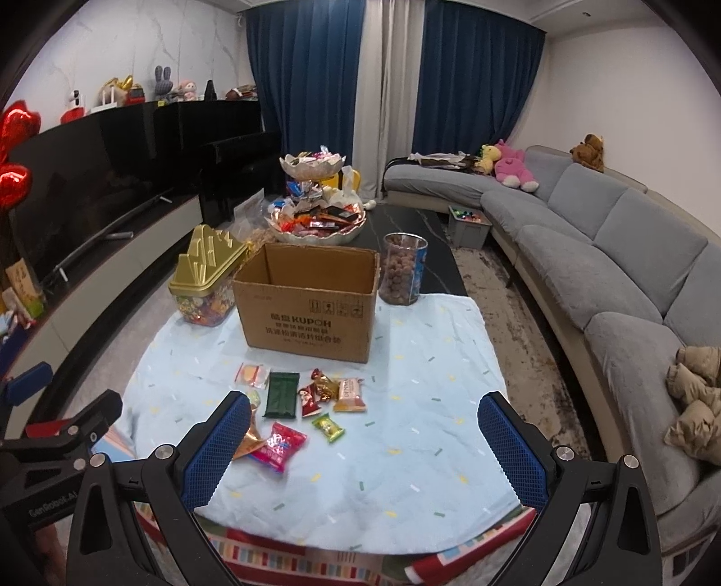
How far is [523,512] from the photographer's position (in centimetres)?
26.4

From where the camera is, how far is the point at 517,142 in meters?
2.21

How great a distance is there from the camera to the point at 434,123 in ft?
7.22

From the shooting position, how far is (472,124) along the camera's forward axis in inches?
85.22

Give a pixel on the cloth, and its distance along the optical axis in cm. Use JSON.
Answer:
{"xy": [428, 397], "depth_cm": 43.4}

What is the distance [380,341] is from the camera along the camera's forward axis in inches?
21.03

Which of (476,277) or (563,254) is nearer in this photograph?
(563,254)

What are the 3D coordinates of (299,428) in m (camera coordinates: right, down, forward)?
(-0.096, 0.176, 0.380)

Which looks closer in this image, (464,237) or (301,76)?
(464,237)

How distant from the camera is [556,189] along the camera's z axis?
1.61 metres

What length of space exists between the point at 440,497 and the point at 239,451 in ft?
0.92

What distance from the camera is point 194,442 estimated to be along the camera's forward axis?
70mm

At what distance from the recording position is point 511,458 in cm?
7.7

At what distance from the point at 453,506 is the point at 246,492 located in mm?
277

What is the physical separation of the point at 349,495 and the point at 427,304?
444mm

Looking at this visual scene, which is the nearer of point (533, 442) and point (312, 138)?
point (533, 442)

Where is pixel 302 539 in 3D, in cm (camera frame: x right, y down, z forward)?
(-7.7, 28.1, 24.9)

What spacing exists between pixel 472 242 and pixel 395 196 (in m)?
0.67
